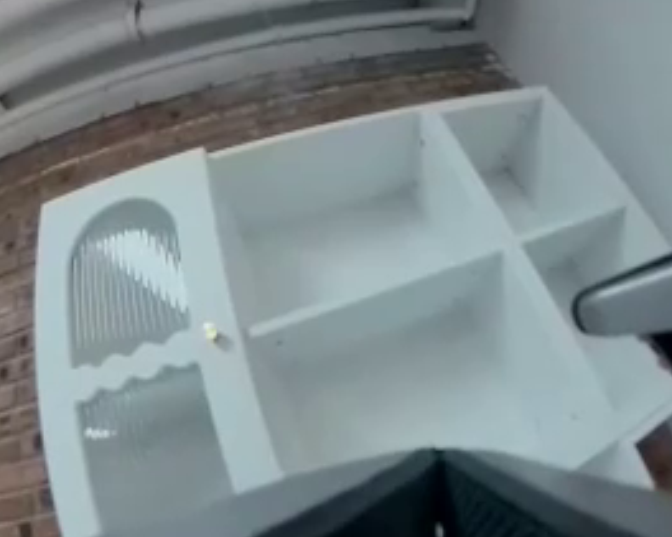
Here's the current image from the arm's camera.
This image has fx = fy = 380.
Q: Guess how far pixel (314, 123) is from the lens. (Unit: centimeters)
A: 112.7 centimeters, roughly.
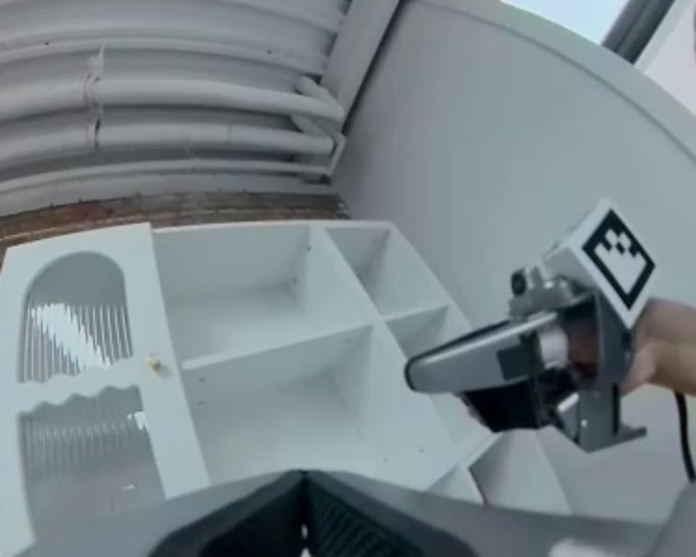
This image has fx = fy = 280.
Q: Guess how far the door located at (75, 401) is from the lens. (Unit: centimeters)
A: 24.5 centimeters, roughly.
